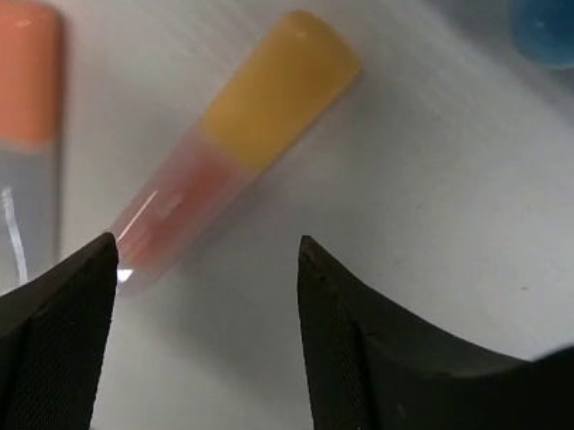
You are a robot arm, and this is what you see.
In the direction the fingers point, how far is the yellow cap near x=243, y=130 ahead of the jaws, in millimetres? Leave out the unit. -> 24
